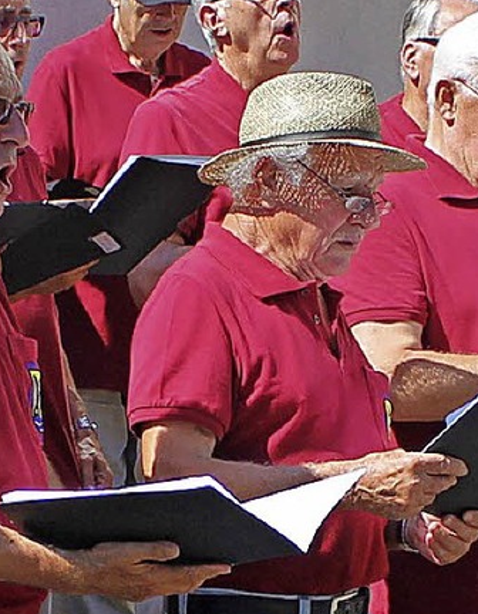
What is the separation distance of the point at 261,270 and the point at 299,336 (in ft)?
0.52

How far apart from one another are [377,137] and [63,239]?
1.30m

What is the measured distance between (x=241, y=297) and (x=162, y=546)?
108 cm

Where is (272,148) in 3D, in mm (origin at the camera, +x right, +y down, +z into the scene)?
(61, -288, 7786)

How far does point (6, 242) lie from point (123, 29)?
11.4ft

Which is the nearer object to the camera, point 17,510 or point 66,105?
point 17,510

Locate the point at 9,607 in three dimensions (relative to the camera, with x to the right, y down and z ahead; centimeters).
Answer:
(-38, 50, 704)

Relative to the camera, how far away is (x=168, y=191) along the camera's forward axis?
901 centimetres

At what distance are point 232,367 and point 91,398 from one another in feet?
13.3

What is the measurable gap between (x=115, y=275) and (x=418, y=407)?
197 cm

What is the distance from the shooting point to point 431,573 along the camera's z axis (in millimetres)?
8538

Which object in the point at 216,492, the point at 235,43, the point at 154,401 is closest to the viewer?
the point at 216,492

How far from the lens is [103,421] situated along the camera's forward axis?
11566 millimetres

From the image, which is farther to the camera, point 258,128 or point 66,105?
point 66,105

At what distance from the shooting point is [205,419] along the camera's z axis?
7.40 meters

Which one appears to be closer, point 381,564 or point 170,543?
point 170,543

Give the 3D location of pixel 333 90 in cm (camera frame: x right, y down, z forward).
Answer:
(17, -40, 790)

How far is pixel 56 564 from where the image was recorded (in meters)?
6.66

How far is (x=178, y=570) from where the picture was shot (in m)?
6.75

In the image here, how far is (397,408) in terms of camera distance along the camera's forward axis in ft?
27.9

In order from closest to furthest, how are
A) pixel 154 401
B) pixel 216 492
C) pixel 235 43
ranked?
pixel 216 492 < pixel 154 401 < pixel 235 43

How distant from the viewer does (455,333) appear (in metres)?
8.61

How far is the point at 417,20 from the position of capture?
12099 millimetres
